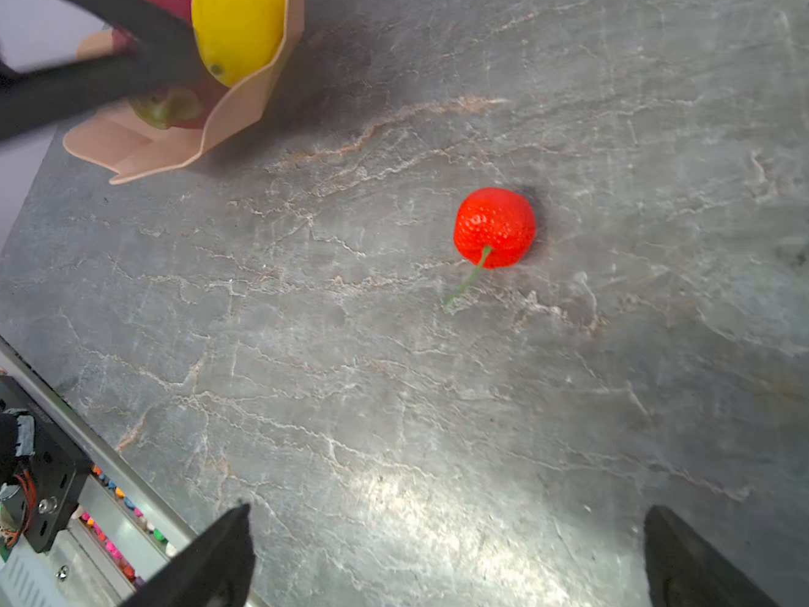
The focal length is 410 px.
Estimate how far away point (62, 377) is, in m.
0.376
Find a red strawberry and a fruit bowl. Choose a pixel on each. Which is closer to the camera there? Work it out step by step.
Red strawberry: at (495, 215), depth ~ 19.3 cm
Fruit bowl: at (116, 142), depth ~ 33.1 cm
Depths: 19.3 < 33.1
Answer: red strawberry
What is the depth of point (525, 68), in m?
0.242
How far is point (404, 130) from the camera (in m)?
0.270
